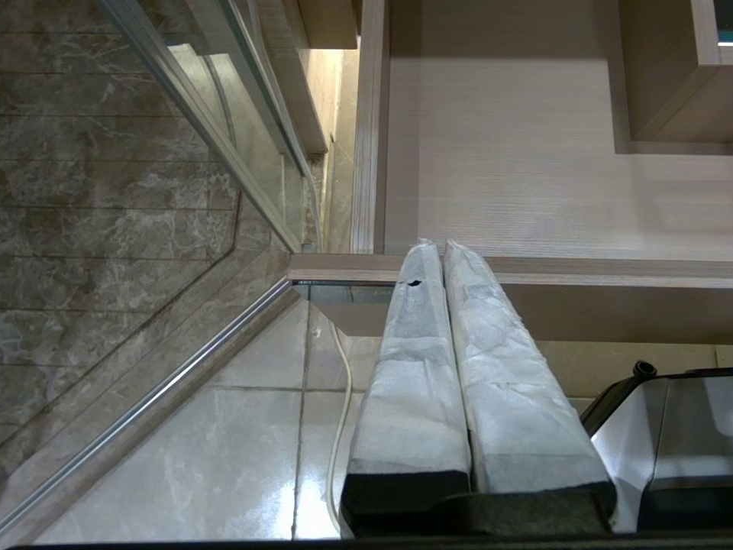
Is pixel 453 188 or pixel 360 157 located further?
pixel 453 188

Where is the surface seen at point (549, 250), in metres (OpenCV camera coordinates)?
(0.170, -0.022, 0.458)

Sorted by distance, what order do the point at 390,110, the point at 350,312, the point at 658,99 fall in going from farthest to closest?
the point at 390,110, the point at 658,99, the point at 350,312

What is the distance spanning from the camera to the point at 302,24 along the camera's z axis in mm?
561

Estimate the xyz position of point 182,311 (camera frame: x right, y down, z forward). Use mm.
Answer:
(-256, 51, 712)

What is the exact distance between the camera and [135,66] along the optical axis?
795mm

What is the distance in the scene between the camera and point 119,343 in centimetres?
70.5

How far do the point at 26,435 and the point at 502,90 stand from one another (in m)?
0.75

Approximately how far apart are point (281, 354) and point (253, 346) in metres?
0.04

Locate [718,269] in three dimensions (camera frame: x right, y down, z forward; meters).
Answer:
(0.183, -0.003, 0.249)

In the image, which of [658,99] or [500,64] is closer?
[658,99]

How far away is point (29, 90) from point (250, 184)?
0.61m

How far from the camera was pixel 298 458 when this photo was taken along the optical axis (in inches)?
26.26

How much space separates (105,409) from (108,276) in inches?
7.29

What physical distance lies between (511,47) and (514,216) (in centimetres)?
18.6

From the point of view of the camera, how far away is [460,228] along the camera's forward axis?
470 mm

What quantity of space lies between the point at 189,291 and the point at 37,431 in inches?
10.72

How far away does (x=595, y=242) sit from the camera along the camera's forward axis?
1.498ft

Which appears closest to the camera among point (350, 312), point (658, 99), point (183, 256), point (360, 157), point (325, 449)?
point (350, 312)

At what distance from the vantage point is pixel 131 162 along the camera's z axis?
0.79 meters

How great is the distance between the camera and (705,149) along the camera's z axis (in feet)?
1.54

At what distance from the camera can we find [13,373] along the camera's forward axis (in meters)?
0.72
